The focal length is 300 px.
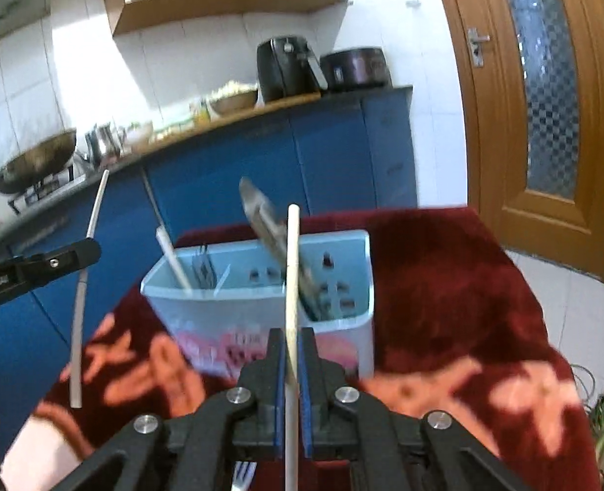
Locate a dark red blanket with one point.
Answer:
(434, 292)

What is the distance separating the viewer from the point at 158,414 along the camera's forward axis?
0.748ft

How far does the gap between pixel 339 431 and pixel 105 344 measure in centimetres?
40.7

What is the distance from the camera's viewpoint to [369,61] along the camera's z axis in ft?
3.758

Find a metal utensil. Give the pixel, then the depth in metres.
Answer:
[265, 221], 0.237 metres

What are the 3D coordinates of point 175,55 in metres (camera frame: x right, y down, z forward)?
(-0.522, -0.818, 1.011)

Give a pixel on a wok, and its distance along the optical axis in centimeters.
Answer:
(37,160), 53.4 centimeters

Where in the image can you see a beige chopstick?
[293,263]

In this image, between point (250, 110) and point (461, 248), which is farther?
point (250, 110)

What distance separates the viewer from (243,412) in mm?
70

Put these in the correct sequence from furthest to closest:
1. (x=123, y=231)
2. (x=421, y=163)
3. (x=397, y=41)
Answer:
(x=421, y=163) > (x=397, y=41) > (x=123, y=231)

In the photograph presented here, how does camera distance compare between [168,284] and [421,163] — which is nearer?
[168,284]

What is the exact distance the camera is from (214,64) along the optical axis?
44.86 inches

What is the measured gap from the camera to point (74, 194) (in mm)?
526

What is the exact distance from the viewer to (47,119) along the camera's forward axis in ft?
2.419

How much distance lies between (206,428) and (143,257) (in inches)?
28.34

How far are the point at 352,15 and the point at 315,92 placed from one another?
62.5 centimetres

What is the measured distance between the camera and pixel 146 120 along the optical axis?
101.6 centimetres

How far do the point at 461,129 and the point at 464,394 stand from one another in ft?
4.441

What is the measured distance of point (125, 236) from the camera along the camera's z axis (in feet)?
2.090

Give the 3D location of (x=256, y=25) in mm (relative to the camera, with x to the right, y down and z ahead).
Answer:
(-211, -1108, 1207)

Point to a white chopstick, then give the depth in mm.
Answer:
(173,260), 275 mm

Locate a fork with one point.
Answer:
(240, 479)
